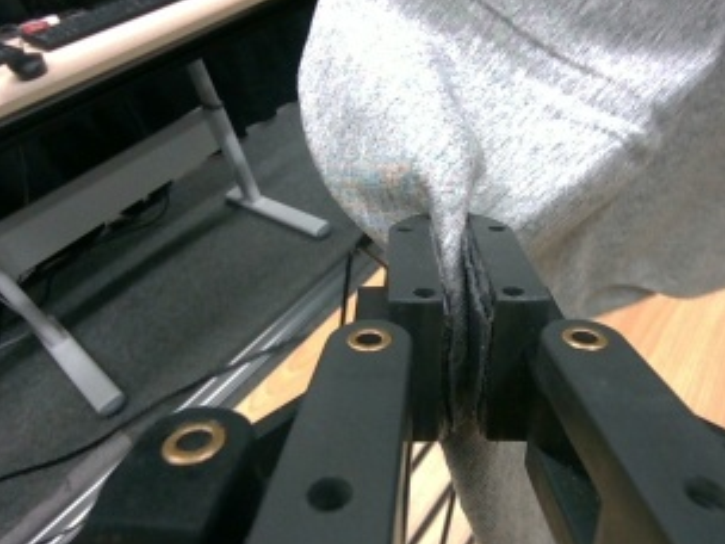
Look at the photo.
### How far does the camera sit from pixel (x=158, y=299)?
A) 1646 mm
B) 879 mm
A

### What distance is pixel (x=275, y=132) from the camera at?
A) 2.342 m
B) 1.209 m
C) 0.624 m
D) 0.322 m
A

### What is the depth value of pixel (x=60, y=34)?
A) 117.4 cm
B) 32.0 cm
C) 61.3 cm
A

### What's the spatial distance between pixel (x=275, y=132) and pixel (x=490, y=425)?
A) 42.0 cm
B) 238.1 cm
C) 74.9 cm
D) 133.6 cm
B

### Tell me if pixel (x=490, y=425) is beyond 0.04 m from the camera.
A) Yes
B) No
A

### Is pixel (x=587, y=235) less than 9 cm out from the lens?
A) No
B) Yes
A

